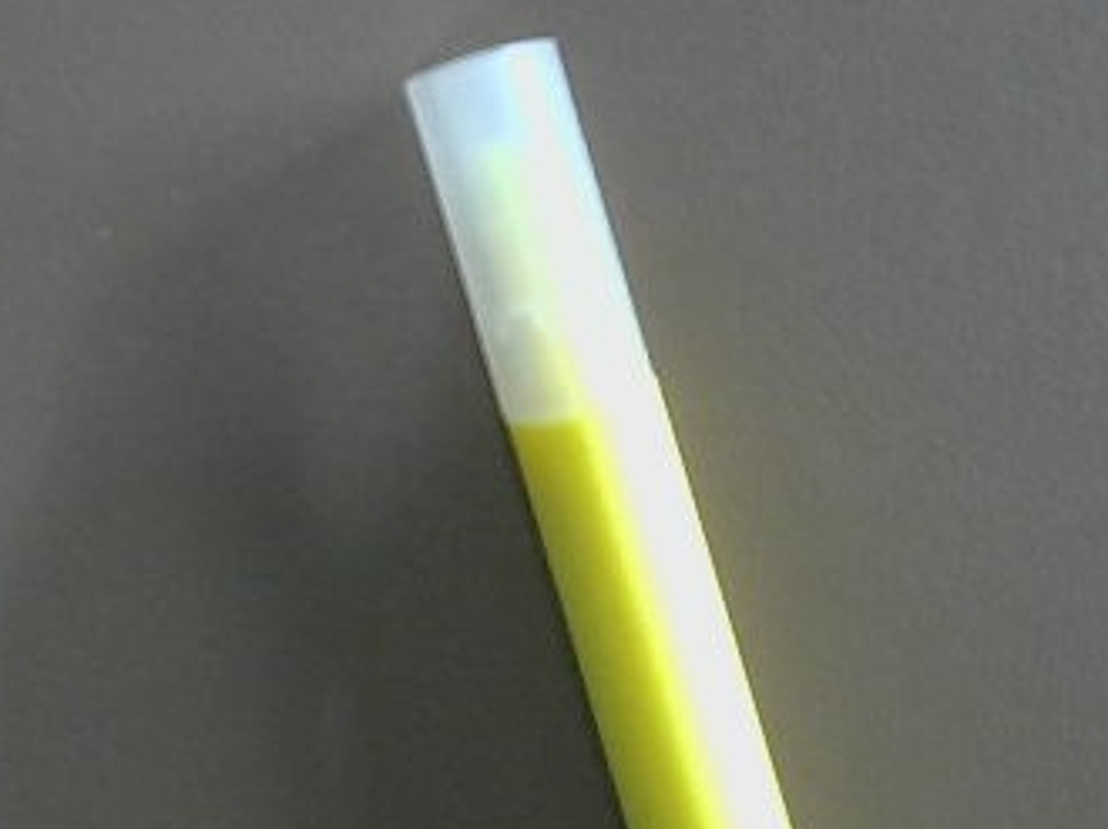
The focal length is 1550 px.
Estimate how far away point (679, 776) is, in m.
0.148
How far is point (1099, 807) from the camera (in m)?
0.161
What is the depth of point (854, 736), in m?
0.161
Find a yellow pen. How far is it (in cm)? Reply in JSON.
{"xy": [646, 662], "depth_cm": 14.7}
